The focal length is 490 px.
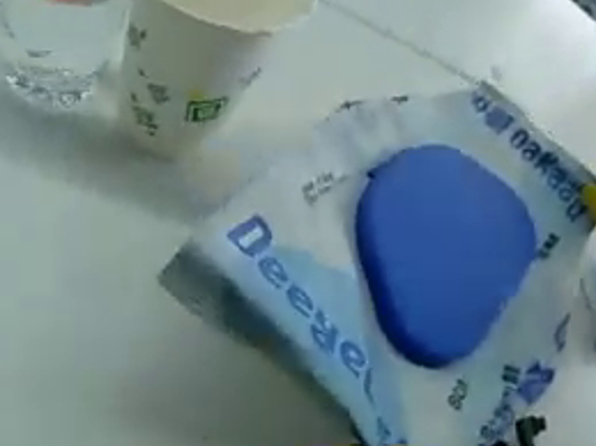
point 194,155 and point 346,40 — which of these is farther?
point 346,40

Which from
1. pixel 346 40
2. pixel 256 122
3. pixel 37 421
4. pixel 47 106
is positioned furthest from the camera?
pixel 346 40

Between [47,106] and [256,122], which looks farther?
[256,122]

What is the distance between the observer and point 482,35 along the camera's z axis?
15.14 inches

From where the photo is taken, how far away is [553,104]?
0.377m

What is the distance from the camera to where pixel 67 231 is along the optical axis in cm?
18.6

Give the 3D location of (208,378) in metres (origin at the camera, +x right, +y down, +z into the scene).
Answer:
(-0.036, 0.058, 0.178)

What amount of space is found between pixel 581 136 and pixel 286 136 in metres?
0.282

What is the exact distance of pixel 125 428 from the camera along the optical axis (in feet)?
0.521

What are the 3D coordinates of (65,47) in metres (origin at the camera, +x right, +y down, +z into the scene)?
(-0.104, -0.073, 0.185)

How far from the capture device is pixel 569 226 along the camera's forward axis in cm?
21.3

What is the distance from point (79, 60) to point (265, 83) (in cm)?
10.3

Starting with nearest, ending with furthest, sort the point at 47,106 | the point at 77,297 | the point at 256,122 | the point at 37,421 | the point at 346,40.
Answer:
1. the point at 37,421
2. the point at 77,297
3. the point at 47,106
4. the point at 256,122
5. the point at 346,40

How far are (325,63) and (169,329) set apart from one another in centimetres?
18.2

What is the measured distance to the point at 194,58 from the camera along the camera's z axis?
16.9cm

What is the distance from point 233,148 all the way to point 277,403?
0.118 m

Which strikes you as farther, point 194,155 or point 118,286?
point 194,155

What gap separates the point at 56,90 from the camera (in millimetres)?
204

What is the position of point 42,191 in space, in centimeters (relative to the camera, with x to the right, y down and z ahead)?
(-11.1, -1.2, 18.9)

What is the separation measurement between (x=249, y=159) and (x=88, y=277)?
0.308 feet

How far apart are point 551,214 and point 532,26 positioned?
355 mm

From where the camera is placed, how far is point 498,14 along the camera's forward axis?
16.93 inches

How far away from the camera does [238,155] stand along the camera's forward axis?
0.756ft
